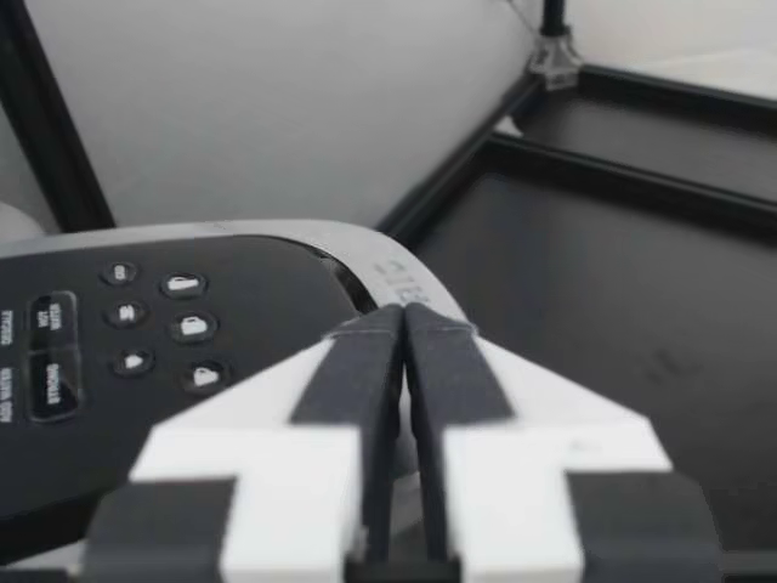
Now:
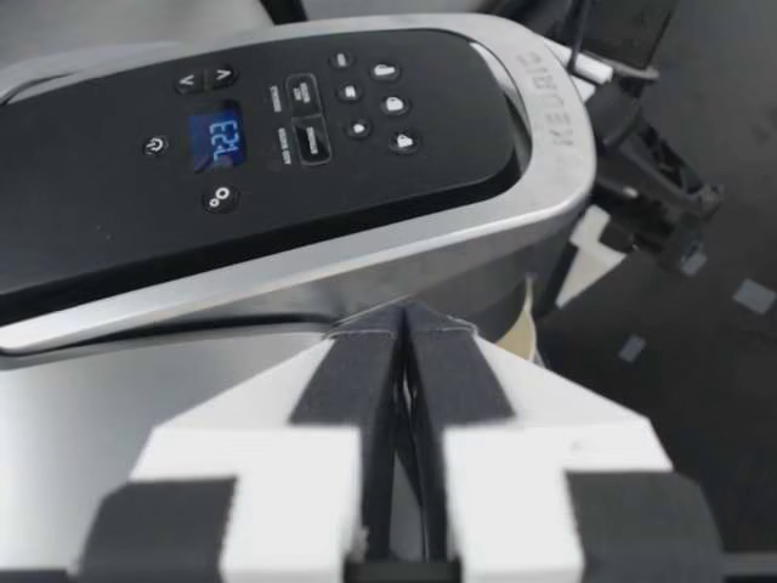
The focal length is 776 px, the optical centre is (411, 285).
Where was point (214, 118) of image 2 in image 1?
out of view
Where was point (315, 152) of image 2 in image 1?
[54, 401]
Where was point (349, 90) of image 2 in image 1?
[125, 311]
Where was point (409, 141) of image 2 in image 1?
[213, 376]
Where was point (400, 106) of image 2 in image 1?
[202, 328]
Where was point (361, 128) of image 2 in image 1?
[137, 360]
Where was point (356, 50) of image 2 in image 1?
[144, 260]
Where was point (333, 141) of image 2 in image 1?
[88, 382]
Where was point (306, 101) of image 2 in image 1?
[55, 328]
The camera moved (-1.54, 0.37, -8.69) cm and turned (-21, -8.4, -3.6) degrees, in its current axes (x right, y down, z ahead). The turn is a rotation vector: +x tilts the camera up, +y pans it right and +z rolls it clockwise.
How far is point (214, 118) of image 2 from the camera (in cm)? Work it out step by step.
In image 1: out of view, so can't triangulate
Estimated depth ~ 25.1 cm
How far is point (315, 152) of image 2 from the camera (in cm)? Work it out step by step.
In image 1: (54, 401)
Lens distortion: small
Corrected for the turn = (54, 401) rotated by (21, 8.4, 3.6) degrees = (183, 96)
Parallax in x = 183 - 315 = -132 px
Pixels from centre = 183 - 411 = -228 px
Depth = (focal length * move right - pixels from centre * move ahead) / parallax = (776 * (-1.54) - (-228) * (-8.69)) / (-132) = (-1195.04 - 1981.32) / (-132) = -3176.36 / (-132) = 24.1 cm
